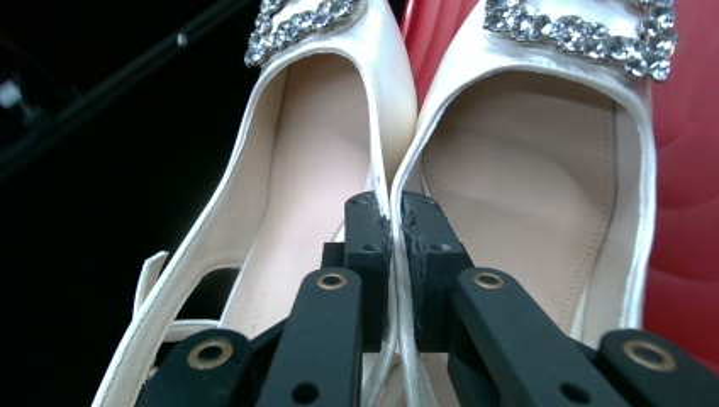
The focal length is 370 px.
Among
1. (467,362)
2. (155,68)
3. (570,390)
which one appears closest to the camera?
(570,390)

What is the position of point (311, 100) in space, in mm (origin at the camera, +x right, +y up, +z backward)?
(-21, 44, -160)

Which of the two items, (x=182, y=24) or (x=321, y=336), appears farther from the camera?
(x=182, y=24)

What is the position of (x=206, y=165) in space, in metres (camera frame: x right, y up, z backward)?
(-0.462, 0.115, -1.116)

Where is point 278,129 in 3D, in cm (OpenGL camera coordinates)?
(-3.6, 3.3, -16.5)

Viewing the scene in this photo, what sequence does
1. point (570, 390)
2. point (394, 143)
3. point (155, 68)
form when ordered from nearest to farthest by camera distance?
point (570, 390) < point (394, 143) < point (155, 68)

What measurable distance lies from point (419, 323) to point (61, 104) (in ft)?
3.457

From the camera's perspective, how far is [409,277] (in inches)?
3.39

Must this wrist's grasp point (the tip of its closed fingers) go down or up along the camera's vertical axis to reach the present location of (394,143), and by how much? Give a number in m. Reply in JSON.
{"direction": "up", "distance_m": 0.027}

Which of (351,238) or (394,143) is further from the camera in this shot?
(394,143)

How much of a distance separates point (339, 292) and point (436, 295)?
0.86 inches

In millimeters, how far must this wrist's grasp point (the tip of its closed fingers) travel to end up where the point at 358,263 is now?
37

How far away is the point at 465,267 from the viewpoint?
75 mm

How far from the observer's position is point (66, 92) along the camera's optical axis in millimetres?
837

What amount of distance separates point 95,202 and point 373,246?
1.066m

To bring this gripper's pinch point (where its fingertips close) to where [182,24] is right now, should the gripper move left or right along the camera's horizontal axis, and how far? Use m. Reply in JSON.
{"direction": "left", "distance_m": 0.468}

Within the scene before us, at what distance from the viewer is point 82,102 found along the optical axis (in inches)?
33.73

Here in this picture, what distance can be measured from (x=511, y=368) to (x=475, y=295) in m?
0.016

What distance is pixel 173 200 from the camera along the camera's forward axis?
105.5 centimetres

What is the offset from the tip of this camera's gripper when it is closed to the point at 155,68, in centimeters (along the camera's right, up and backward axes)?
(-53.6, 35.6, -83.7)

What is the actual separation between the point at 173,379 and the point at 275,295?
10.6cm

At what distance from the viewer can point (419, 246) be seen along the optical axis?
0.079 m

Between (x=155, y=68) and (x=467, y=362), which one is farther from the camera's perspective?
(x=155, y=68)

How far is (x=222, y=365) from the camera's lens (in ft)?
0.176

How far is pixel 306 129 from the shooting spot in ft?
0.527

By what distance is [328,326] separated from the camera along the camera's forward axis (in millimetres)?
59
